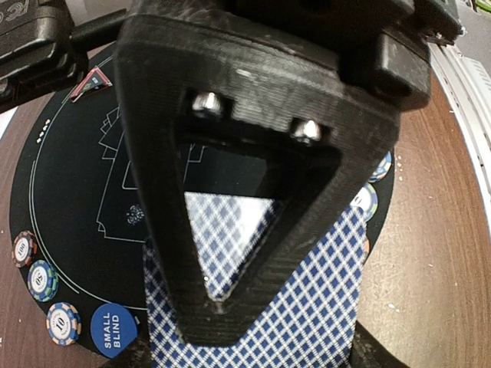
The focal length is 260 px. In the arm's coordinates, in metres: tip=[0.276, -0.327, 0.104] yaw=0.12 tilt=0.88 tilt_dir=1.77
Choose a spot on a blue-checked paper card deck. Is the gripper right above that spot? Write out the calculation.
Blue-checked paper card deck: pixel (307, 307)
Where the gripper would land: (255, 325)
Error right in the image ≈ 0.018 m
Error up in the image ≈ 0.007 m
Image right, in the arm's axes = (cos(yaw), sin(yaw)) = (cos(0.12), sin(0.12)) = (0.993, 0.120)
Image up, in the arm's axes = (-sin(yaw), cos(yaw)) = (-0.120, 0.993)
Move = error right × image right + error up × image up = 0.018 × (0.993, 0.120) + 0.007 × (-0.120, 0.993) = (0.017, 0.009) m
Goal = tip + move = (0.276, -0.327) + (0.017, 0.009) = (0.293, -0.318) m
Distance to move = √(0.017² + 0.009²) = 0.019 m
Lined up (within 0.02 m)? 0.019 < 0.02, so yes
